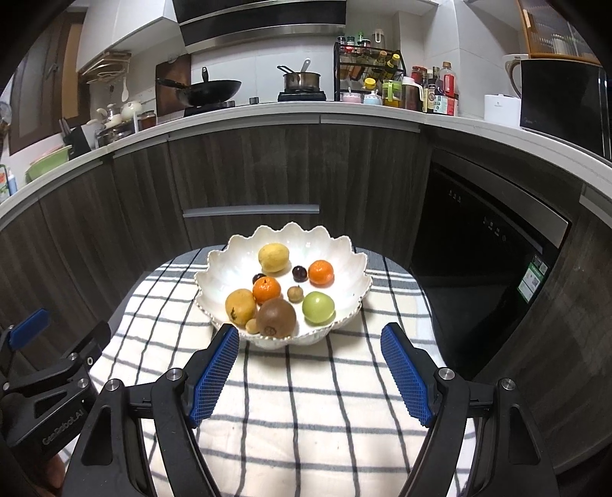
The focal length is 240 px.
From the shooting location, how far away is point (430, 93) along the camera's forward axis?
2.286ft

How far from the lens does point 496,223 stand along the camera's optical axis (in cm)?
40.0

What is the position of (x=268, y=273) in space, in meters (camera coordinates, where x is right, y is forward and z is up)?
(-0.081, 0.460, -0.019)

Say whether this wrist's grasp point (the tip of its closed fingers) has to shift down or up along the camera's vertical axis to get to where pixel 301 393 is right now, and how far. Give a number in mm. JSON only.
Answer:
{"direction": "down", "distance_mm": 130}

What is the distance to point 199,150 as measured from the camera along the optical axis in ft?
2.458

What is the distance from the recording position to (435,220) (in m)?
0.721

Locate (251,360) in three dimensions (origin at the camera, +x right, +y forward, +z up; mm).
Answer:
(-82, 311, -138)

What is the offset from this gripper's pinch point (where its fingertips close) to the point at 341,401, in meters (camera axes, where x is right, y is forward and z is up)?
(0.039, 0.129, -0.137)

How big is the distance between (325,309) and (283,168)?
2.063 ft

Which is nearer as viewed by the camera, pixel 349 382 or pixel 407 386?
pixel 407 386

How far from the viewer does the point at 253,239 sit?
47.0 cm

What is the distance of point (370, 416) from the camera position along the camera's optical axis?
236mm

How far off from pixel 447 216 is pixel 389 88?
0.546m

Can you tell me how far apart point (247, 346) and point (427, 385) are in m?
0.305

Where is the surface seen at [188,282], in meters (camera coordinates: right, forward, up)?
(-0.251, 0.445, -0.040)

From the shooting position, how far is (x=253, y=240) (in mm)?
470

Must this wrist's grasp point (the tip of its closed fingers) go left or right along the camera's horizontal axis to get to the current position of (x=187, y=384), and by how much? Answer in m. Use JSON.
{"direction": "left", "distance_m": 0.044}

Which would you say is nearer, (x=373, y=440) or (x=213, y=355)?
(x=213, y=355)

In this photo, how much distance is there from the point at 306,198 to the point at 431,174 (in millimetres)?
474

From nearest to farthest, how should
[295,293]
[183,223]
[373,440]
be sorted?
[373,440] → [295,293] → [183,223]

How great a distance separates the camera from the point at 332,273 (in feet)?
1.377

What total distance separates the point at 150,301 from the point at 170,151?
670 mm

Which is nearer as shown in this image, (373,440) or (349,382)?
(373,440)

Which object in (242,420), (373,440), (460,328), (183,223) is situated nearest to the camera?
(373,440)

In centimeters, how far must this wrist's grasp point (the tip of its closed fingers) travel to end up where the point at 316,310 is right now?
20.8

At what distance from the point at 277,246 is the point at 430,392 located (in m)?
0.394

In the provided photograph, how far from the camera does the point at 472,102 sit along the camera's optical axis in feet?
1.935
